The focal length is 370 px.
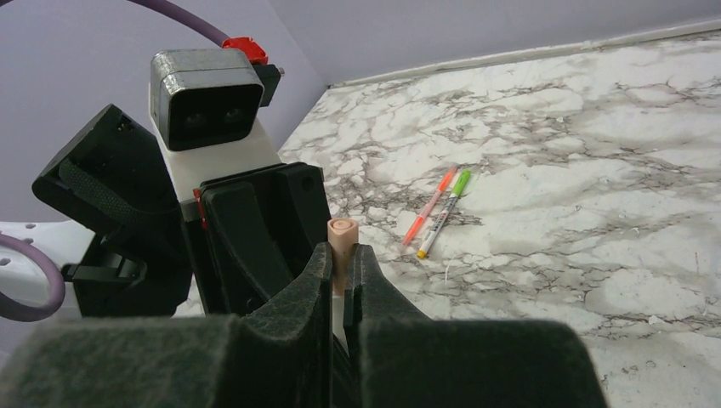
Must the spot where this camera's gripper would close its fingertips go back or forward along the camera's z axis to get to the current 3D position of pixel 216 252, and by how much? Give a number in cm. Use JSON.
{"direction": "forward", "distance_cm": 2.1}

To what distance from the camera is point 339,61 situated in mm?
902

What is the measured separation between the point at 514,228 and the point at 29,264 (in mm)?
435

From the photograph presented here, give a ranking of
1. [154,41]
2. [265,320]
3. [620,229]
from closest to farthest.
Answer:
[265,320] → [620,229] → [154,41]

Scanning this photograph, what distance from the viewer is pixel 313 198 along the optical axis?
19.1 cm

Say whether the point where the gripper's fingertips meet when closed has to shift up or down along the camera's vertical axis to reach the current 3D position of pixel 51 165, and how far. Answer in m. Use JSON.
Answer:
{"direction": "up", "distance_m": 0.041}

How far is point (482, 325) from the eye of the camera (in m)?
0.03

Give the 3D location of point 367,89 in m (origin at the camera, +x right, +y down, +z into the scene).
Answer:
(0.010, -0.264, 0.830)

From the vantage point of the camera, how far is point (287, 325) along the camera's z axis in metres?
0.07

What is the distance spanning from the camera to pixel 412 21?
2.327 feet

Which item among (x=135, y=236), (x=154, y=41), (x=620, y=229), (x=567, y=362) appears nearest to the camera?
(x=567, y=362)

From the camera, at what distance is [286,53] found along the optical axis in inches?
35.60

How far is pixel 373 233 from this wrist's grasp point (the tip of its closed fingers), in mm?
385

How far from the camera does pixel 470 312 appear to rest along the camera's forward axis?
0.39 metres

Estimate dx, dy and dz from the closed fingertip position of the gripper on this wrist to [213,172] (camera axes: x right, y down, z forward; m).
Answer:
(-0.068, -0.035, 0.034)

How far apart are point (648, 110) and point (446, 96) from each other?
30.7cm

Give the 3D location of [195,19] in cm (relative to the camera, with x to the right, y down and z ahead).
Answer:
(-8.6, -9.6, 18.7)

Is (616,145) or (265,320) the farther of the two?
(616,145)

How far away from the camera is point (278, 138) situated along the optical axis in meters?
0.91

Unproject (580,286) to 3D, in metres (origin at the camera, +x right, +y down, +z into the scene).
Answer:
(0.206, 0.076, 0.348)

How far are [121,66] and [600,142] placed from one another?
2.536 feet

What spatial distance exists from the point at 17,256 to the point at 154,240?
9.4 centimetres

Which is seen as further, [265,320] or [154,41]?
[154,41]

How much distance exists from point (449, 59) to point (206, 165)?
2.198ft

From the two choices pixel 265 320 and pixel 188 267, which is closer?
pixel 265 320

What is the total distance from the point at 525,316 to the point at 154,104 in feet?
1.15

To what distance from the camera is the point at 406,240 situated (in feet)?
1.60
